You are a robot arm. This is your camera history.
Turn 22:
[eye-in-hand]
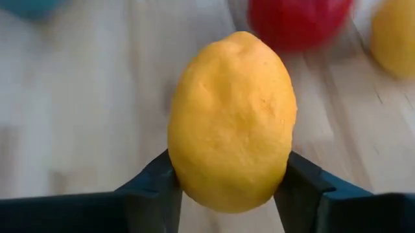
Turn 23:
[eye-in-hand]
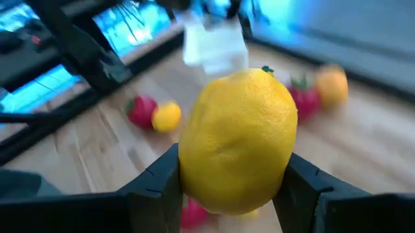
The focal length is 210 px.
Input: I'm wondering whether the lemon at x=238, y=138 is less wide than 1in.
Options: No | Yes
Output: No
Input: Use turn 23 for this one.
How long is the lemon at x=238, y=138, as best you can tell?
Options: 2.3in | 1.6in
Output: 2.3in
